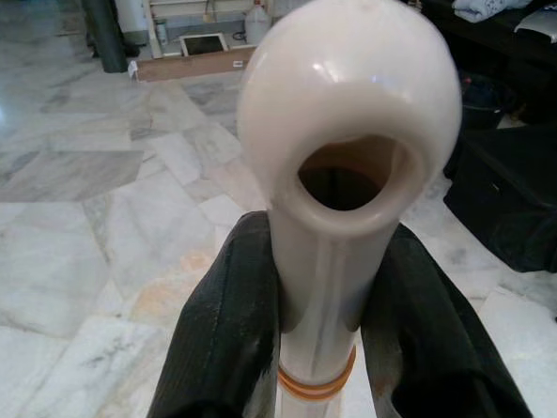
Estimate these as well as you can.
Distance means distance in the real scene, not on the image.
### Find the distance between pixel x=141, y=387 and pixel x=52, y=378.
approx. 19.2 centimetres

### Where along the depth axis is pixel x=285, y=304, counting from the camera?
approx. 7.8 centimetres

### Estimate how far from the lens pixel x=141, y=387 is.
approx. 80.1 centimetres

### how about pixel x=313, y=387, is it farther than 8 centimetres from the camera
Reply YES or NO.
YES

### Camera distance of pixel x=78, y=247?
approx. 107.1 centimetres

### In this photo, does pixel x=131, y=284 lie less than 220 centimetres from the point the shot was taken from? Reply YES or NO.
YES

